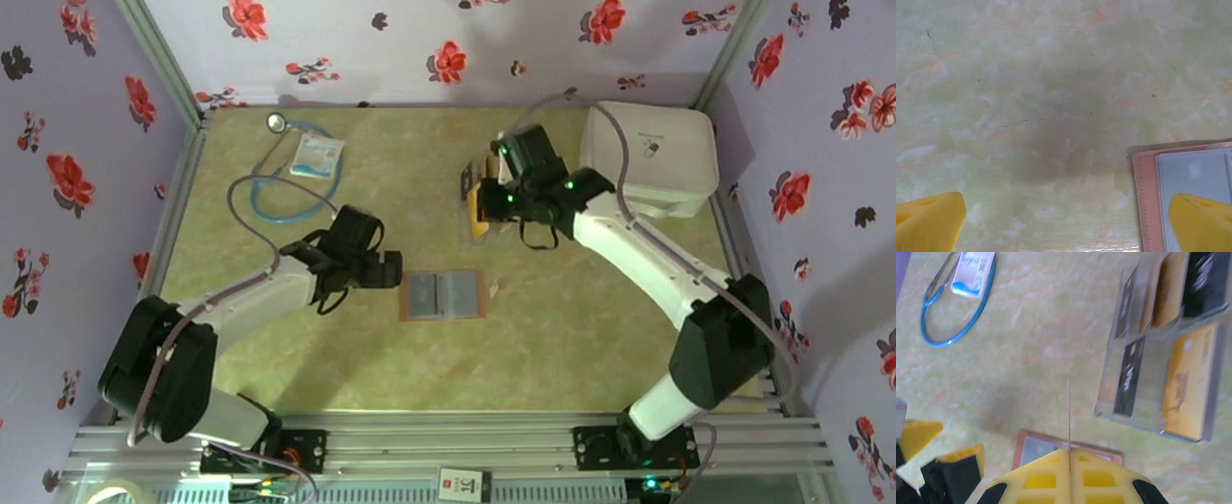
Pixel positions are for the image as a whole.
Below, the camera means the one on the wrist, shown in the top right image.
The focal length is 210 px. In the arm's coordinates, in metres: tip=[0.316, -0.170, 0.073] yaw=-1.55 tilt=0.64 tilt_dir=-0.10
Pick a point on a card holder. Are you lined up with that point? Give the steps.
Card holder: at (1148, 195)
Where the gripper would land if it went straight down: (1059, 175)
Error right in the picture ≈ 0.068 m
Error up in the picture ≈ -0.015 m
Picture right, in the arm's axes = (cos(yaw), sin(yaw)) = (cos(-1.55), sin(-1.55)) = (0.021, -1.000)
Picture up, in the arm's axes = (-sin(yaw), cos(yaw)) = (1.000, 0.021)
Move = error right · picture right + error up · picture up = 0.068 · (0.021, -1.000) + (-0.015) · (1.000, 0.021) = (-0.014, -0.068) m
New position = tip + move = (0.316, -0.170) + (-0.014, -0.068) = (0.302, -0.238) m
Length of the move = √((-0.014)² + (-0.068)²) = 0.069 m
Lined up (within 0.02 m)? 0.069 ≥ 0.02, so no
